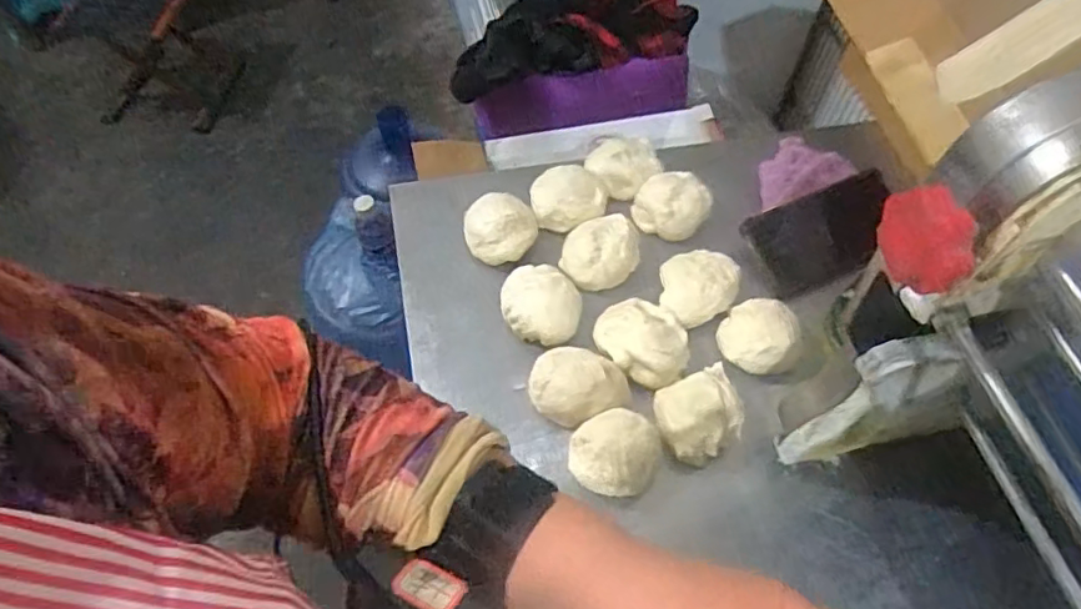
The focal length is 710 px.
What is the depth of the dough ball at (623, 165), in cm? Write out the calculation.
Opposite edges: (597, 141), (638, 190)
True size: about 6.4 cm
Apparent size = sqrt((638 - 597)^2 + (190 - 141)^2) = 64 px
Distance from the camera = focal length * true size / apparent size = 710 * 6.4 / 64 = 71.0 cm
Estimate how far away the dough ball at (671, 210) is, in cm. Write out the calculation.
Opposite edges: (630, 206), (712, 206)
True size: about 8.0 cm
Apparent size = 712 - 630 = 82 px
Distance from the camera = focal length * true size / apparent size = 710 * 8.0 / 82 = 69.3 cm
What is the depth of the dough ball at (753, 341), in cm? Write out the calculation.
Opposite edges: (715, 336), (801, 336)
True size: about 7.4 cm
Apparent size = 801 - 715 = 86 px
Distance from the camera = focal length * true size / apparent size = 710 * 7.4 / 86 = 61.1 cm
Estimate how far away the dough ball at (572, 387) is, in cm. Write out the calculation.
Opposite edges: (526, 388), (629, 388)
True size: about 8.5 cm
Apparent size = 629 - 526 = 103 px
Distance from the camera = focal length * true size / apparent size = 710 * 8.5 / 103 = 58.6 cm
